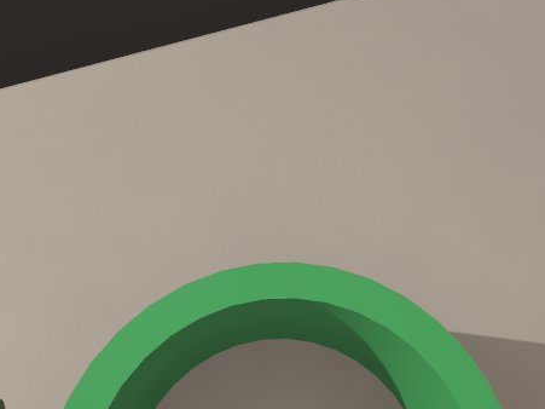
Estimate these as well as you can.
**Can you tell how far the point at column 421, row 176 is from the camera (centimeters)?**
Approximately 20.6 cm

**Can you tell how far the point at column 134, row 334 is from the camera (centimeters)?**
Approximately 14.0 cm

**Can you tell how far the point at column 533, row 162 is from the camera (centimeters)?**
Approximately 20.8 cm

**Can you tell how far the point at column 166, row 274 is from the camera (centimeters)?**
Approximately 19.4 cm

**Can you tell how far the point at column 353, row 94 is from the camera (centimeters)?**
Approximately 21.5 cm

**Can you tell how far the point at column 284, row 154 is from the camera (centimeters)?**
Approximately 20.8 cm

